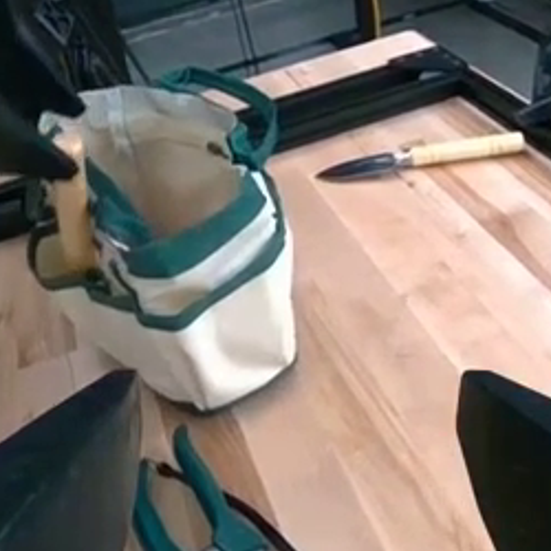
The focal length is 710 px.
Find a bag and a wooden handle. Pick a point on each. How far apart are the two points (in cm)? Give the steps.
Bag: pixel (179, 298), depth ~ 35.7 cm
Wooden handle: pixel (479, 148), depth ~ 60.1 cm
Difference across the image ~ 25.9 cm
Depth difference = 60.1 - 35.7 = 24.4 cm
Straight-line distance = sqrt(difference across the image**2 + depth difference**2) = sqrt(25.9**2 + 24.4**2) = 35.6 cm
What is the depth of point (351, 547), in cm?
35.5
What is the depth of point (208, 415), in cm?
44.1
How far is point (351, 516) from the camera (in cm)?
37.0
